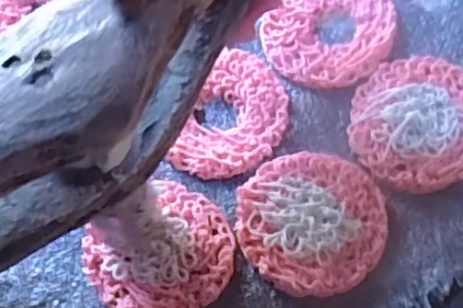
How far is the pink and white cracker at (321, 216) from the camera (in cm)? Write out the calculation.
Edge pixels: (235, 225), (388, 224)
Physical span ≈ 8.2 cm
Span in the image = √((388 − 235)² + (225 − 224)²) = 153 px
Focal length ≈ 630 px
Depth = focal length × physical span / span in the image = 630 × 8.2 / 153 = 33.8 cm
